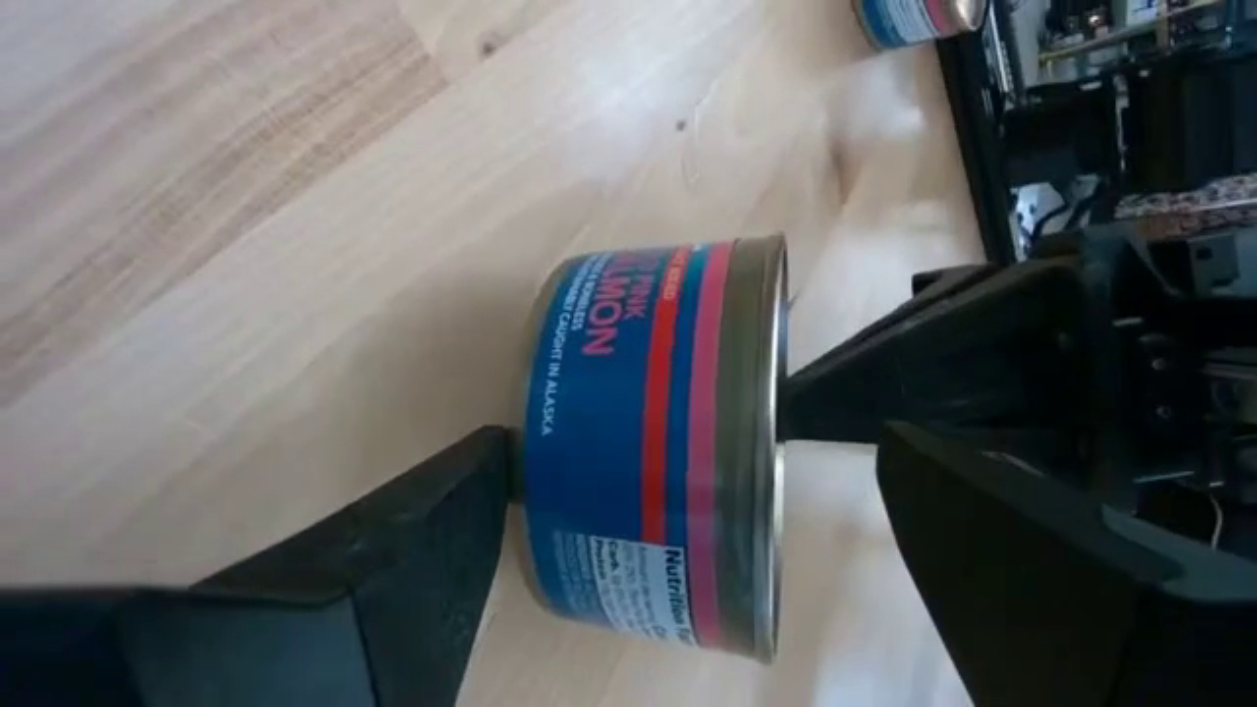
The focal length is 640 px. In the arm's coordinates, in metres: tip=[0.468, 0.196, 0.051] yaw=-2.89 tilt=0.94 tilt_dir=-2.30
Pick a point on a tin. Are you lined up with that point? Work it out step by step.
Tin: at (649, 450)
Going straight down, the gripper lands at: (688, 461)
Gap right in the picture ≈ -0.011 m
Gap up in the picture ≈ 0.002 m
Picture right, in the arm's axes = (cos(yaw), sin(yaw)) = (cos(-2.89), sin(-2.89)) = (-0.969, -0.249)
Picture up, in the arm's axes = (-sin(yaw), cos(yaw)) = (0.249, -0.969)
Move = gap right × picture right + gap up × picture up = -0.011 × (-0.969, -0.249) + 0.002 × (0.249, -0.969) = (0.011, 0.001) m
New position = tip + move = (0.468, 0.196) + (0.011, 0.001) = (0.479, 0.197) m
Distance to move = √(0.011² + 0.001²) = 0.011 m
Lined up (within 0.02 m)? 0.011 < 0.02, so yes
